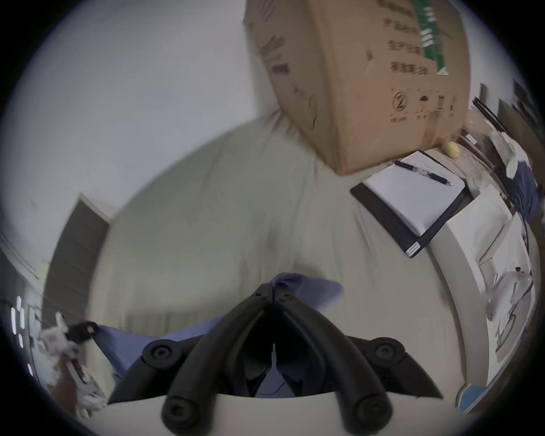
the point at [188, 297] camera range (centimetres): 26.1
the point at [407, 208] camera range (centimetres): 20.5
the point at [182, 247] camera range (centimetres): 34.3
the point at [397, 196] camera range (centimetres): 22.6
